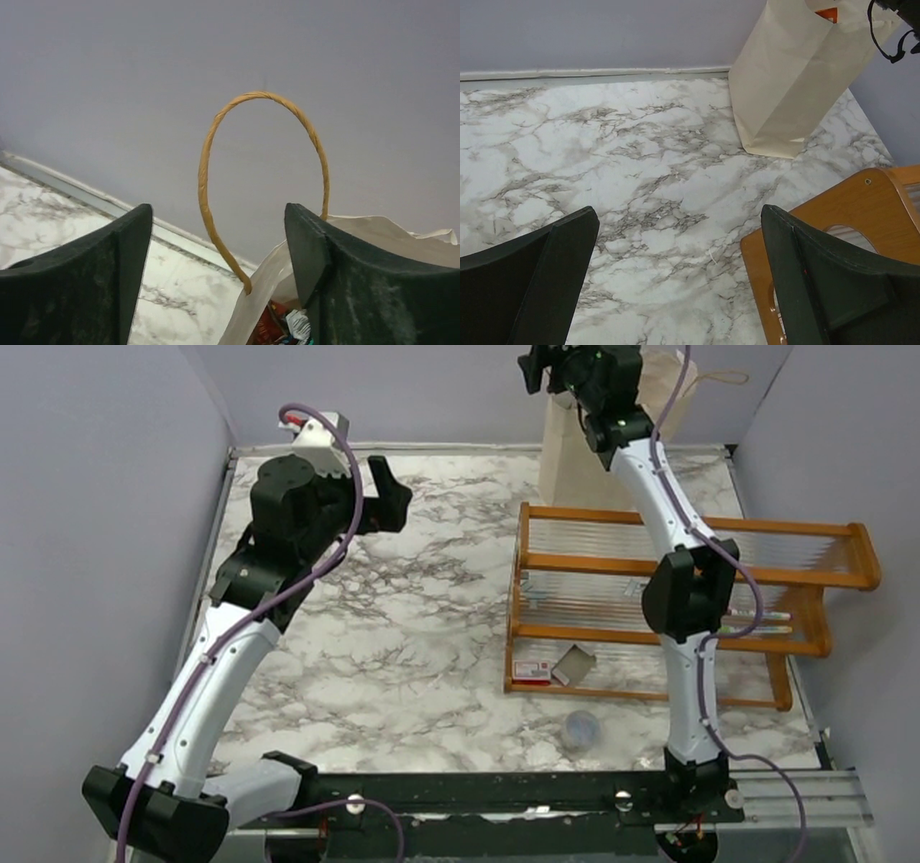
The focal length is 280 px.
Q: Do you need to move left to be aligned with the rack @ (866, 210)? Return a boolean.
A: False
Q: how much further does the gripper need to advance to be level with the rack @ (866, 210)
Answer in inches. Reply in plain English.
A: Looks like 2.5 inches.
